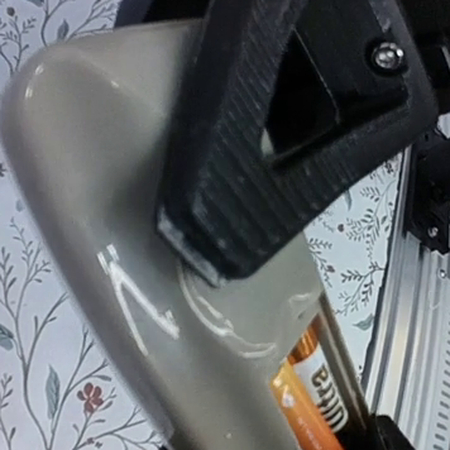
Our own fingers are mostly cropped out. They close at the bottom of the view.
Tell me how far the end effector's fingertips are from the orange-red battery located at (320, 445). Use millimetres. 19 millimetres in a straight line.
